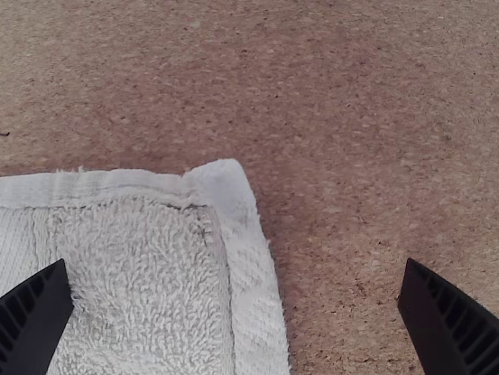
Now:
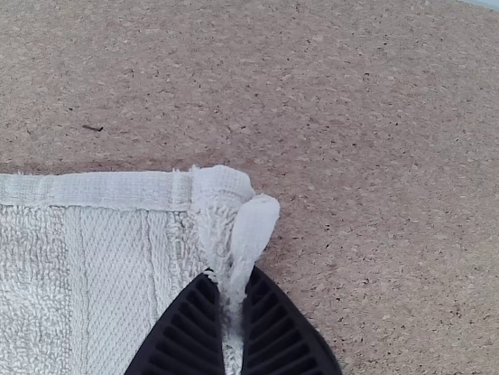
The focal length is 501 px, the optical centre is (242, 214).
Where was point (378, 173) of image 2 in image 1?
[257, 148]
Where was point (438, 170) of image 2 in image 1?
[326, 139]
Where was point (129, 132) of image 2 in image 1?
[29, 134]
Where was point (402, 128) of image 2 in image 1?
[283, 100]
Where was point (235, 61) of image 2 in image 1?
[116, 59]
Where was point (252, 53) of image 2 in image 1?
[132, 49]
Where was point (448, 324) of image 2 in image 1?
[351, 305]
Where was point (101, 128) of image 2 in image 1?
[8, 133]
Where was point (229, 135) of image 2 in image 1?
[110, 126]
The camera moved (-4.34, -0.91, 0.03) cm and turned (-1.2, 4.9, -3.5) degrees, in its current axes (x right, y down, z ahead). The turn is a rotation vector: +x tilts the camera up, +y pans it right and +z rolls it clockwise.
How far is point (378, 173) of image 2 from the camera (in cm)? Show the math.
Same point in image 1: (257, 148)
Lens distortion: too large to triangulate
Depth by eye ~ 13.1 cm
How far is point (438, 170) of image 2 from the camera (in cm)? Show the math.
Same point in image 1: (326, 139)
Lens distortion: too large to triangulate
Depth by eye ~ 13.2 cm
